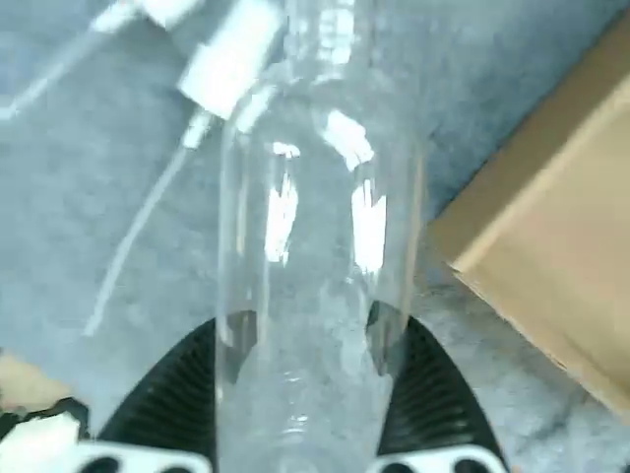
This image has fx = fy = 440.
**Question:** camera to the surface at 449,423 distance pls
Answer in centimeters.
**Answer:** 8.5 centimeters

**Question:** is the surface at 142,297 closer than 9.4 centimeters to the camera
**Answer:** no

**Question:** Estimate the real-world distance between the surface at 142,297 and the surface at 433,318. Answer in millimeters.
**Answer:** 131 millimeters

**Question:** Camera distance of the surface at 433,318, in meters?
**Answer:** 0.199 meters

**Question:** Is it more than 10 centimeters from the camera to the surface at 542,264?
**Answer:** yes

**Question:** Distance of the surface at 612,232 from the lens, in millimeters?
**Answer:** 181 millimeters

